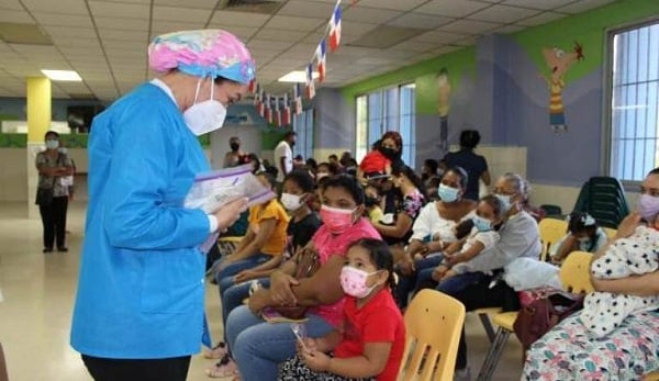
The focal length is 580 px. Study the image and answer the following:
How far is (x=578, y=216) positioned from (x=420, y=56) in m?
5.18

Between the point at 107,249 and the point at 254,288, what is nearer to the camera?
the point at 107,249

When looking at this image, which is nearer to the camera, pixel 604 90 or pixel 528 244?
pixel 528 244

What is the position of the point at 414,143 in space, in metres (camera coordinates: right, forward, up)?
(1.35, 9.21, 0.75)

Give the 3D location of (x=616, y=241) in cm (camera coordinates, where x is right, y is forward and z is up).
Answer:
(116, 234, -20)

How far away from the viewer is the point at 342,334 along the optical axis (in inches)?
79.7

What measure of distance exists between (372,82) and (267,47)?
11.1 ft

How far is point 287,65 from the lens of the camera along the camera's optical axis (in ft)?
29.1

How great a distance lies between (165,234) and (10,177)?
14.4 metres

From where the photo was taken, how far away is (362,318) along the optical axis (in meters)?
1.88

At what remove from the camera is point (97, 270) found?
4.19ft

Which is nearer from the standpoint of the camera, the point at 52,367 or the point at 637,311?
the point at 637,311

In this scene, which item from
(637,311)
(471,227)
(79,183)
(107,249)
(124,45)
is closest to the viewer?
(107,249)

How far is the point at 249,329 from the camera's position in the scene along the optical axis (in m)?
2.27

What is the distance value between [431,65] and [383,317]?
701cm

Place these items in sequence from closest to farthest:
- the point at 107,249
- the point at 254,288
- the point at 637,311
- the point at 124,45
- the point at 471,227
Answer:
the point at 107,249 < the point at 637,311 < the point at 254,288 < the point at 471,227 < the point at 124,45

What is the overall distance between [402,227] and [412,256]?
0.21 m

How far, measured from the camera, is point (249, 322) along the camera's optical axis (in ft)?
8.11

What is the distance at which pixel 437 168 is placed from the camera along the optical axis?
6902 millimetres

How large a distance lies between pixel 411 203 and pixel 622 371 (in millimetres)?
2092

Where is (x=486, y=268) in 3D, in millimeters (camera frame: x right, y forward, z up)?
(808, 3006, -402)

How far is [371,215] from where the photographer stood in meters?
4.25

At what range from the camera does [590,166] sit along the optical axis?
5.69m
